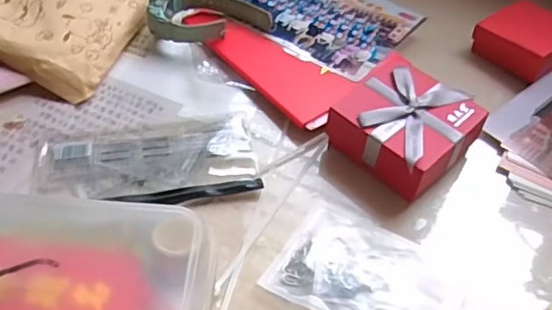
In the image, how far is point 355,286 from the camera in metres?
0.365

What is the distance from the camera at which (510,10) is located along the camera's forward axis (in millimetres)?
536

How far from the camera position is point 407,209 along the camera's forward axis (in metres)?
0.425

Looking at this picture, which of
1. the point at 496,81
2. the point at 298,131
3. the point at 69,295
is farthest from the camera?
the point at 496,81

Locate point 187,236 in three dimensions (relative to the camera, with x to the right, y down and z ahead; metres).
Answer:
(-0.051, 0.047, 0.316)

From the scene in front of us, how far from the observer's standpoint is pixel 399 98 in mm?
437

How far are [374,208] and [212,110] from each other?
0.538 feet

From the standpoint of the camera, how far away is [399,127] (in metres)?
0.418

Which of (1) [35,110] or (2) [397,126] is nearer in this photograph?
(2) [397,126]

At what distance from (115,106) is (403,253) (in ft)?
0.898

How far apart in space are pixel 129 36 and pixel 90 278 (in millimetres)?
289

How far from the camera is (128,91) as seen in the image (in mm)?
496

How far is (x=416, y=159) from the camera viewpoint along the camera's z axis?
391mm

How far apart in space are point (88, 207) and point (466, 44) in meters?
0.403

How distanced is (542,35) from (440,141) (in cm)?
18.6

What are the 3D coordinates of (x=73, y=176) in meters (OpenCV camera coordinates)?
(-0.157, 0.017, 0.423)

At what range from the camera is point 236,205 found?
16.45 inches

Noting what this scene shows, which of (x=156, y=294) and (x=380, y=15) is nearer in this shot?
(x=156, y=294)

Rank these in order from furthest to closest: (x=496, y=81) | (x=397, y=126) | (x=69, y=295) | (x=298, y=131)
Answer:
1. (x=496, y=81)
2. (x=298, y=131)
3. (x=397, y=126)
4. (x=69, y=295)

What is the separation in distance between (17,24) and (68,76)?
0.067 meters

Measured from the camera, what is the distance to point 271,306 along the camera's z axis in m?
0.364

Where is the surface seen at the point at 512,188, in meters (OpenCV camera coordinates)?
(0.189, 0.027, 0.438)

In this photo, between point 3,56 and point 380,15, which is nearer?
point 3,56
